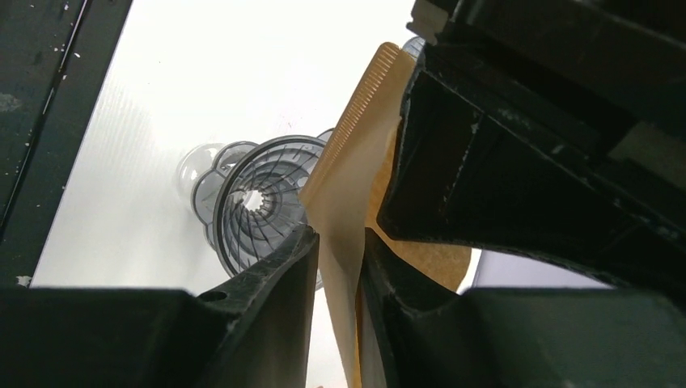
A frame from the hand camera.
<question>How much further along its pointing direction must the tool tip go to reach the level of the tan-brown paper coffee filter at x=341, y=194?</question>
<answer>Approximately 1.4 cm.</answer>
